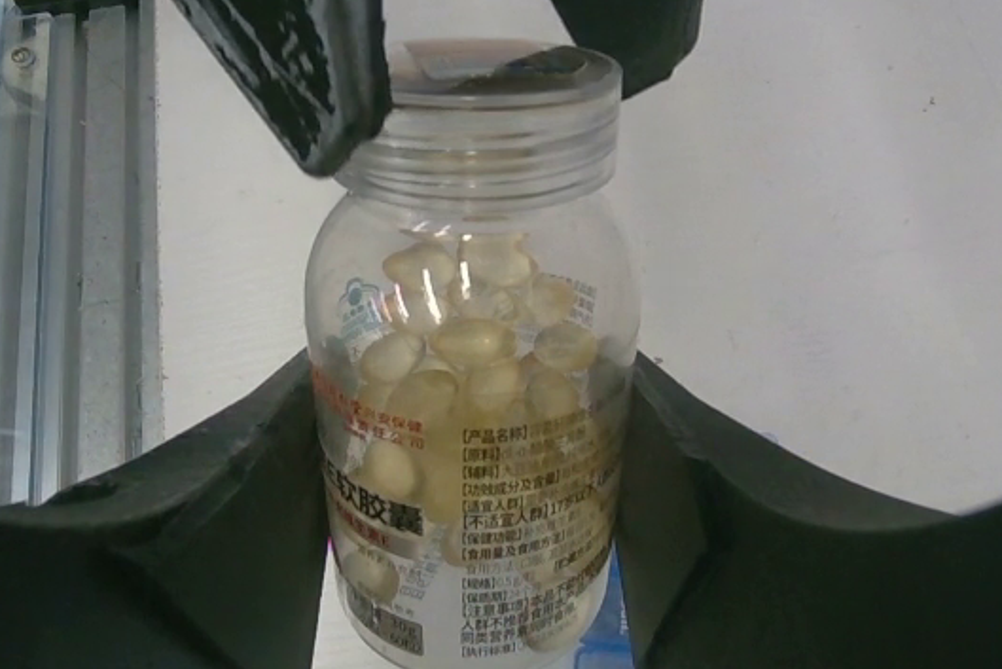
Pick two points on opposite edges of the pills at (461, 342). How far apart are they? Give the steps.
True span ≈ 1.0 cm
Opposite edges: (430, 342), (514, 342)
Apparent span = 514 - 430 = 84 px
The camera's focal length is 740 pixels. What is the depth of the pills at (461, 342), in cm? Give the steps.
Depth = focal length · true span / apparent span = 740 · 1.0 / 84 = 8.8 cm
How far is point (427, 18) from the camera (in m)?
0.414
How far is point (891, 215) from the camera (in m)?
0.364
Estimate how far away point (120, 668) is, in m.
0.061
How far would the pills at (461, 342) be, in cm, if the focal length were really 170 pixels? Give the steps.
Depth = focal length · true span / apparent span = 170 · 1.0 / 84 = 2.0 cm
